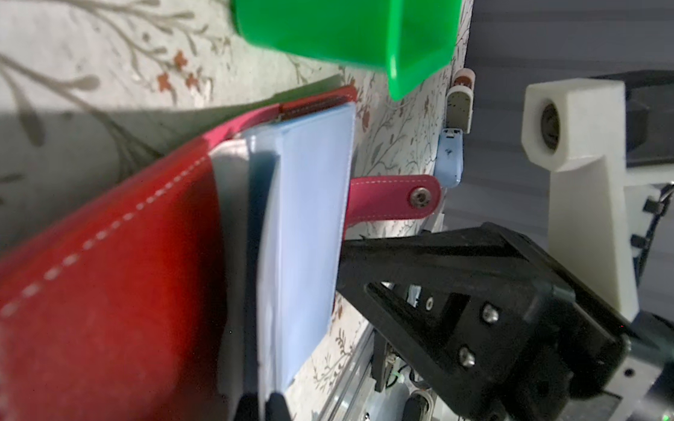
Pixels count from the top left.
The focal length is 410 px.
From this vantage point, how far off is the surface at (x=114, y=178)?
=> 6.9 centimeters
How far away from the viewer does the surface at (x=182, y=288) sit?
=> 7.8 centimeters
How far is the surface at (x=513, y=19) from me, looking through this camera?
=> 60.3 centimeters
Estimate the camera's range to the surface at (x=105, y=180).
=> 6.7 centimeters
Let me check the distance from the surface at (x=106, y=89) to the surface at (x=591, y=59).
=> 65.9 centimeters
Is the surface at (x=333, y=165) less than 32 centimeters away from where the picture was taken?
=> yep
